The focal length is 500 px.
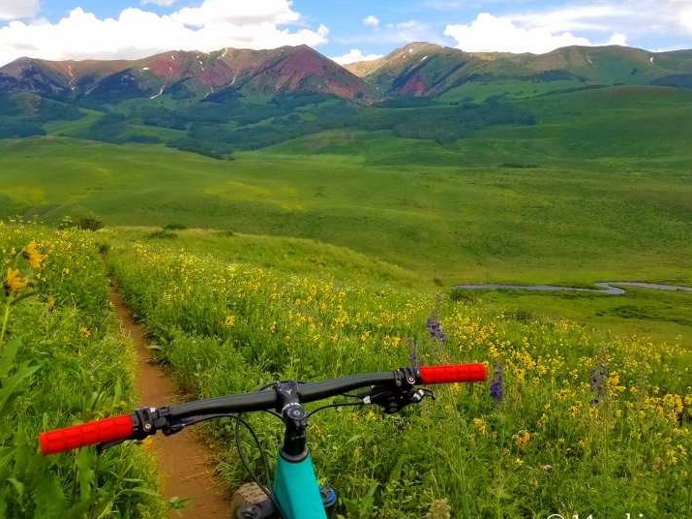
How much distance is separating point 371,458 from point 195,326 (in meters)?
4.15

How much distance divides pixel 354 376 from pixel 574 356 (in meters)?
11.1

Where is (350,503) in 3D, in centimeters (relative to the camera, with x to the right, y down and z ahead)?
(4, 179, 374)

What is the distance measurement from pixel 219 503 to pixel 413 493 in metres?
1.63

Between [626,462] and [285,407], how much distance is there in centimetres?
382

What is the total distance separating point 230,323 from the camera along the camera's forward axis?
6947 millimetres

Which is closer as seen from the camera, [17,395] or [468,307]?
[17,395]

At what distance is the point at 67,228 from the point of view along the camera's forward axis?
1540cm

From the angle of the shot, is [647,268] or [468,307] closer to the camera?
[468,307]

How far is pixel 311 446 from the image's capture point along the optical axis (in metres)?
4.49

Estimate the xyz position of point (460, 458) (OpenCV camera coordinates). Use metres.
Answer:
(0.66, 1.15, 2.92)

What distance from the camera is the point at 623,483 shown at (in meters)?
3.53

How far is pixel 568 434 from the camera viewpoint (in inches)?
196

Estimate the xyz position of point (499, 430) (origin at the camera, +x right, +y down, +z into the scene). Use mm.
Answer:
(1512, 1677, 4940)

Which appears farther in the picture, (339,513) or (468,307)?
(468,307)

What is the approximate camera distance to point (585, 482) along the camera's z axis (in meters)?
3.84

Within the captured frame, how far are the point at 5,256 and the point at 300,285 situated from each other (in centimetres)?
737

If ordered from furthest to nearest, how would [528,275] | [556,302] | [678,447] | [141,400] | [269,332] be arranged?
1. [528,275]
2. [556,302]
3. [269,332]
4. [141,400]
5. [678,447]

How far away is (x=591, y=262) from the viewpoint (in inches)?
3097

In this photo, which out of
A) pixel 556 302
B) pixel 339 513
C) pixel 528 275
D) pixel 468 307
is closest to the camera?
pixel 339 513

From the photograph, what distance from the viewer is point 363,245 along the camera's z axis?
256 ft

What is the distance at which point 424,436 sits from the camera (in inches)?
175

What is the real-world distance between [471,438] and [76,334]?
4814mm
